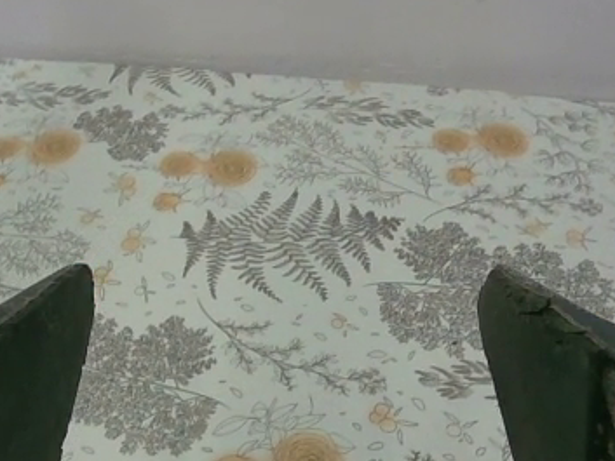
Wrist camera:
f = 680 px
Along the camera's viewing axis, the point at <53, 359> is 12.5 centimeters out.
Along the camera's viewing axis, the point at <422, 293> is 45.0 centimeters out.
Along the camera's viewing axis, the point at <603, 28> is 54.6 centimeters out.
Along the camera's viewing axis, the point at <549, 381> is 11.2 centimeters out.
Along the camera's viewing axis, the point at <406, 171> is 52.2 centimeters out.
